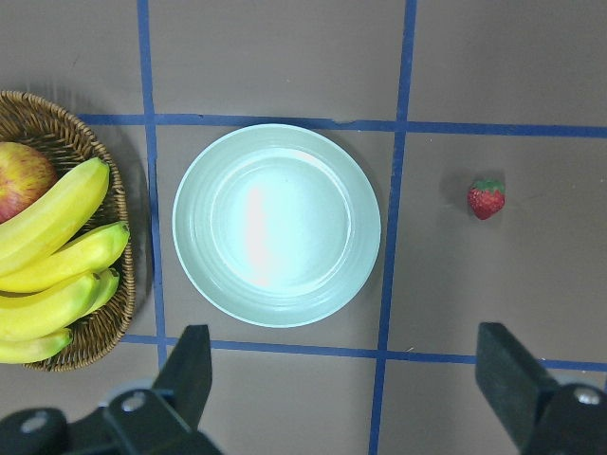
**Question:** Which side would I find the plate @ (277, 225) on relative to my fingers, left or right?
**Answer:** left

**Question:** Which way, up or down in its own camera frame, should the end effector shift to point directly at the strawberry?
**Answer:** up

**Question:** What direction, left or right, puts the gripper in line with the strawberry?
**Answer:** right

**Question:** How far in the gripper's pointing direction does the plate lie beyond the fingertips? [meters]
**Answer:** 0.277 meters

